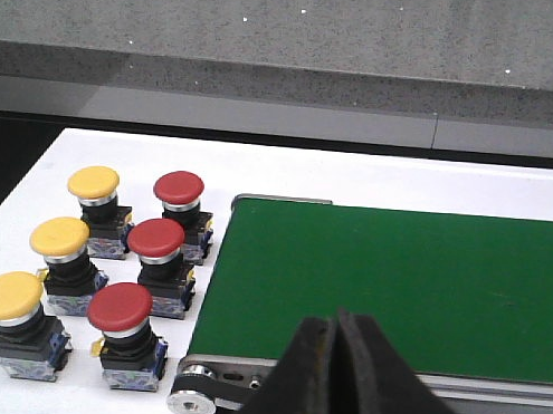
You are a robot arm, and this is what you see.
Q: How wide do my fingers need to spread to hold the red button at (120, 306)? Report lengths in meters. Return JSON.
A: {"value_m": 0.037}
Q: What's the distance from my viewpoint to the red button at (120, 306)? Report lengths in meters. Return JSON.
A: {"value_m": 0.340}
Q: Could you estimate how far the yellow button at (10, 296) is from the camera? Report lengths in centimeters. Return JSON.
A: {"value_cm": 34.0}
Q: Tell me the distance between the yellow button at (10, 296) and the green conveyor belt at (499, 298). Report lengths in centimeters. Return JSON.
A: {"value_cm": 31.1}
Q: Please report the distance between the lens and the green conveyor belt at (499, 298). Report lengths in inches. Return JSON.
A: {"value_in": 14.4}
